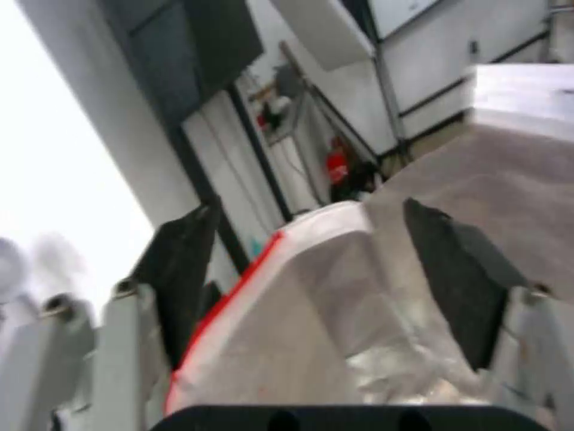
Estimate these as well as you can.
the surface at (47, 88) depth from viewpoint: 0.653 m
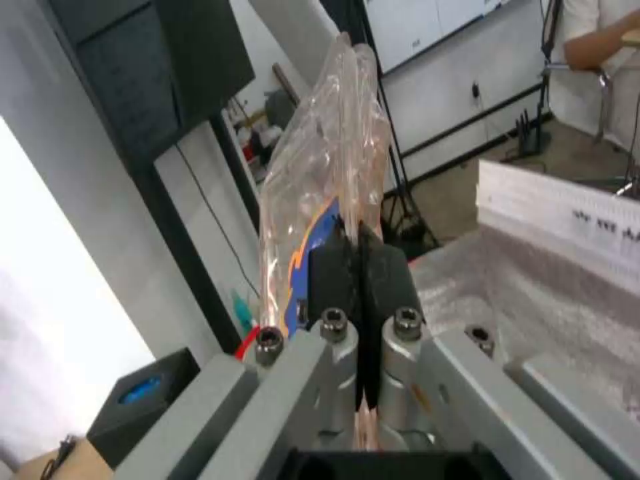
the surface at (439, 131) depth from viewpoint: 2.829 m
